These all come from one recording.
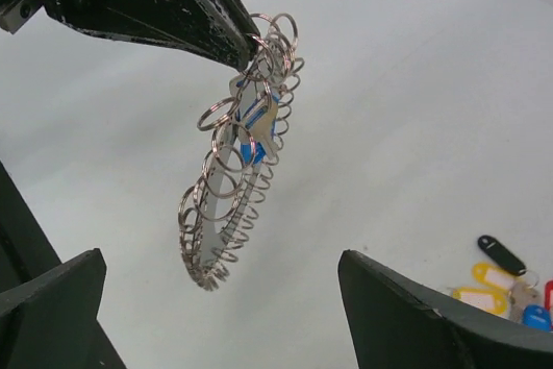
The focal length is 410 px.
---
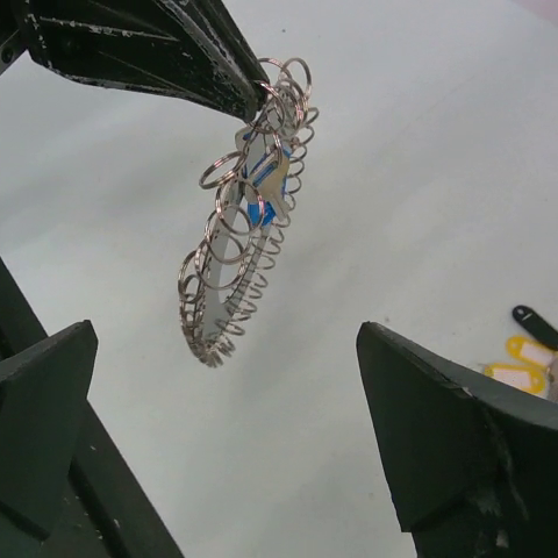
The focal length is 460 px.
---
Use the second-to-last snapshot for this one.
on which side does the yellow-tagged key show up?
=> Right.
